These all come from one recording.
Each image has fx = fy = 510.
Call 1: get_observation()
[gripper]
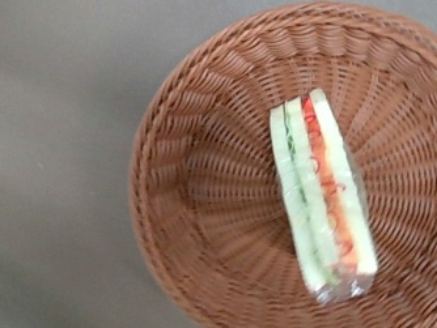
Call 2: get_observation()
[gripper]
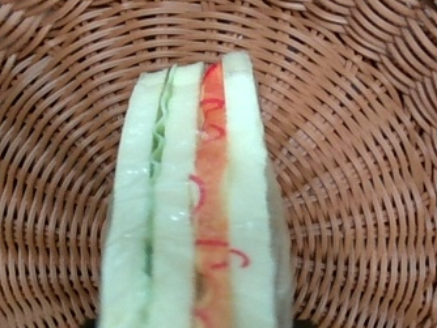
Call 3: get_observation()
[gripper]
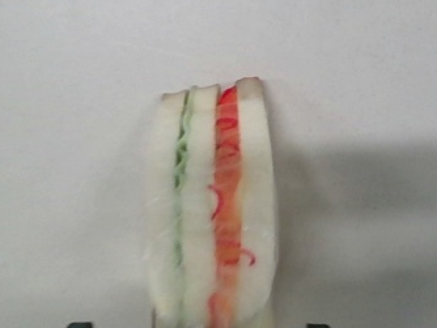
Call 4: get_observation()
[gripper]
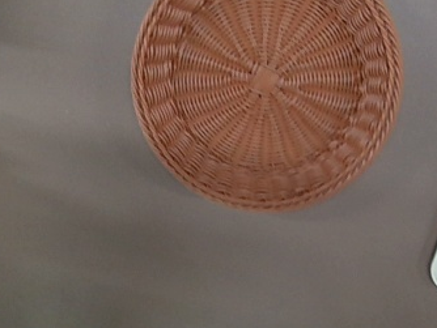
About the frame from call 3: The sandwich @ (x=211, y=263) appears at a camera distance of 18 centimetres.
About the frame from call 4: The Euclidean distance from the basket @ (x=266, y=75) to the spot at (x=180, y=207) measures 20 centimetres.
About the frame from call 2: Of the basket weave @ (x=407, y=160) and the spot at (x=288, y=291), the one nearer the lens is the spot at (x=288, y=291).
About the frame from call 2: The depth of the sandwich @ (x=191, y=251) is 15 centimetres.
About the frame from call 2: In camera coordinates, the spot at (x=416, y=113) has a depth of 21 centimetres.
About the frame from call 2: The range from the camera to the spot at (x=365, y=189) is 22 centimetres.
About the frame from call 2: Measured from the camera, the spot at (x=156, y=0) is 22 centimetres away.
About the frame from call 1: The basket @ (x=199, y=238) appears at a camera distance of 45 centimetres.
